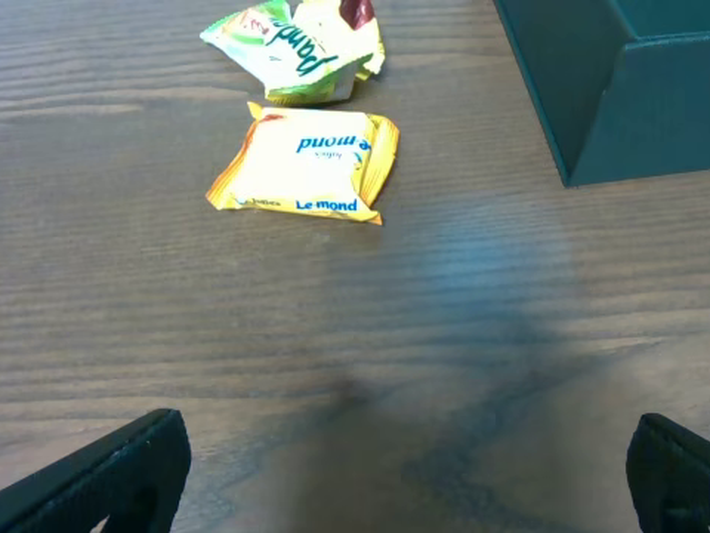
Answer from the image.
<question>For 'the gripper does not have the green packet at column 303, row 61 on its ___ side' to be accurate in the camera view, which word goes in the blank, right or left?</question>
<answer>right</answer>
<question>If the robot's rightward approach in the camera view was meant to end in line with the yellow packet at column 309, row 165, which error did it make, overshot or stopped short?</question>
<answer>overshot</answer>
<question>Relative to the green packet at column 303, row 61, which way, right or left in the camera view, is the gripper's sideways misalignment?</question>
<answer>right</answer>
